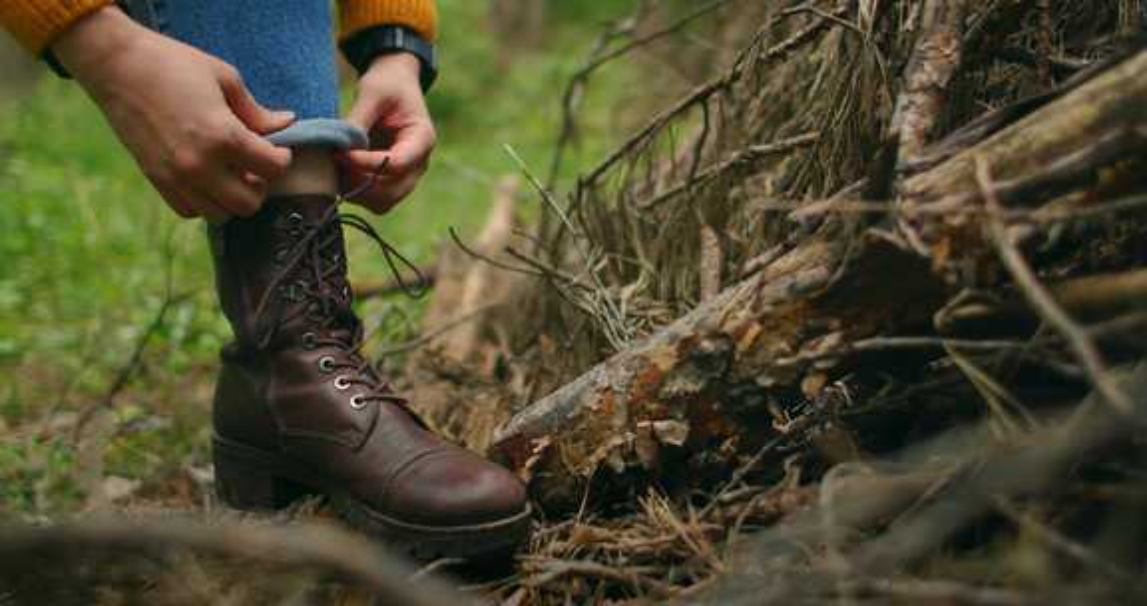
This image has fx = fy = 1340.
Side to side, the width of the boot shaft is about 13 cm.
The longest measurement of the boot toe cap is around 11 cm.
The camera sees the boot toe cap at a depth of 103 cm.
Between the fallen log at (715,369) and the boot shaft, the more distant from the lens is the boot shaft.
